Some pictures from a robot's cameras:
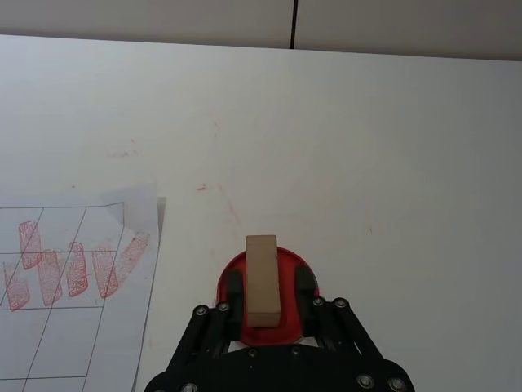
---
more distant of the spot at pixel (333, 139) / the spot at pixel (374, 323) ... spot at pixel (333, 139)
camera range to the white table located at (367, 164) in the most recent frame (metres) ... 0.291
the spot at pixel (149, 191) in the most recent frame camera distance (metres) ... 0.258
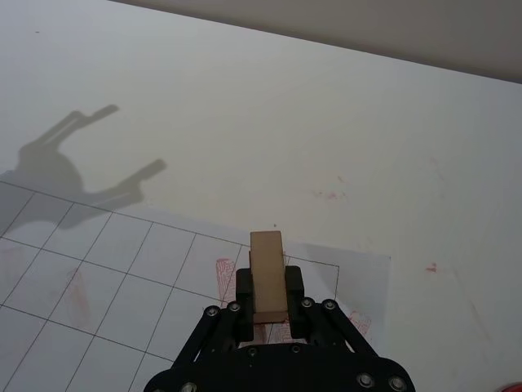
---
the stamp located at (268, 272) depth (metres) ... 0.165
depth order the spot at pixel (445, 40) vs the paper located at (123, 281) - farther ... spot at pixel (445, 40)
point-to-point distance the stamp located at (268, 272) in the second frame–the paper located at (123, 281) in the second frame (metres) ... 0.100
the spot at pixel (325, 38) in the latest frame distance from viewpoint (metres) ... 0.354
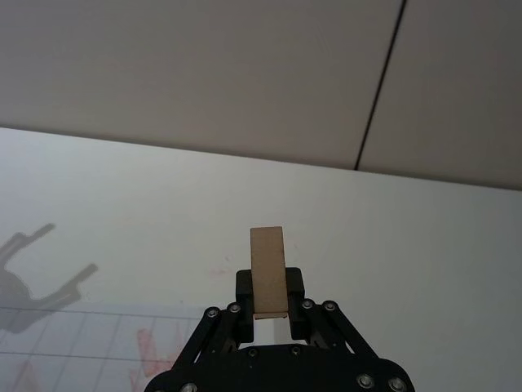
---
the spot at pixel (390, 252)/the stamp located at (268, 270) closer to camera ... stamp located at (268, 270)
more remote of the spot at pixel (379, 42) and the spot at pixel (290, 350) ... spot at pixel (379, 42)
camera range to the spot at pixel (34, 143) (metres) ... 0.457
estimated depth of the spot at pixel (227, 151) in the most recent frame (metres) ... 0.485
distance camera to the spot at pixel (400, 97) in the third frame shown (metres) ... 0.394
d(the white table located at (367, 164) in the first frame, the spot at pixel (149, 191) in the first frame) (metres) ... 0.191
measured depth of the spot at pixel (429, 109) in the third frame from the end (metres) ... 0.338
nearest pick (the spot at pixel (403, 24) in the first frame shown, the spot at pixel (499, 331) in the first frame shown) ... spot at pixel (499, 331) in the first frame shown
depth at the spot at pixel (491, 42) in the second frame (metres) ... 0.299
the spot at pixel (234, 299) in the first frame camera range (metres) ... 0.151
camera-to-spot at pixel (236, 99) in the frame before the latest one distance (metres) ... 0.276
